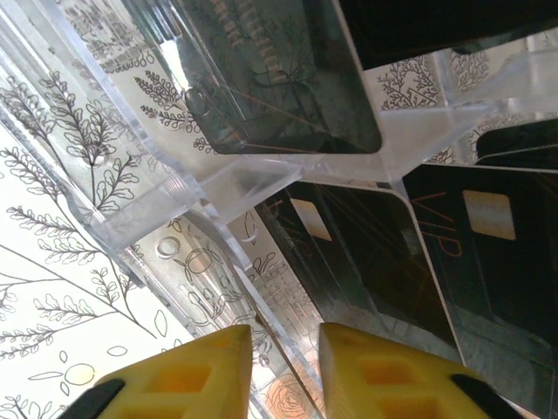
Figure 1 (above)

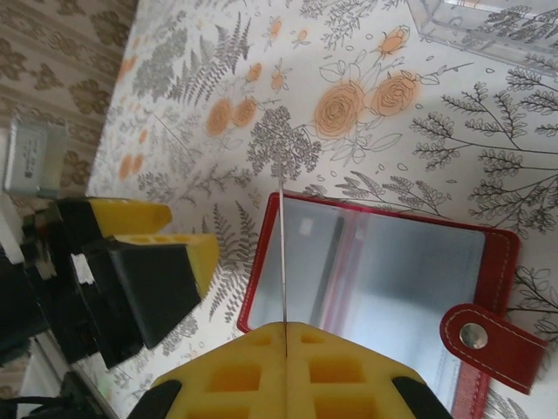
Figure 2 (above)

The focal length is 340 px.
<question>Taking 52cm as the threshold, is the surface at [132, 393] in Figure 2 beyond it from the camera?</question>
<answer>No.</answer>
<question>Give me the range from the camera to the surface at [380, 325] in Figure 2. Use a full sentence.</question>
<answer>From the lens, the surface at [380, 325] in Figure 2 is about 18.2cm away.</answer>
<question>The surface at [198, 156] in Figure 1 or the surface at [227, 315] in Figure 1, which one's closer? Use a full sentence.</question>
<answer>Of the surface at [227, 315] in Figure 1 and the surface at [198, 156] in Figure 1, the shallower in depth is the surface at [198, 156] in Figure 1.</answer>
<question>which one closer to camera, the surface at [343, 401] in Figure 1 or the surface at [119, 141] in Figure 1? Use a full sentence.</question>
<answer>From the camera's viewpoint, the closer of the surface at [343, 401] in Figure 1 and the surface at [119, 141] in Figure 1 is the surface at [343, 401] in Figure 1.</answer>
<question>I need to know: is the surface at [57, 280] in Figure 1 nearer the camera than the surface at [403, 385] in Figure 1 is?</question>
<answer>No.</answer>
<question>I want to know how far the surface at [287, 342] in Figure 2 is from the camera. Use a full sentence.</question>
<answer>The surface at [287, 342] in Figure 2 appears at a camera distance of 7.7cm.</answer>
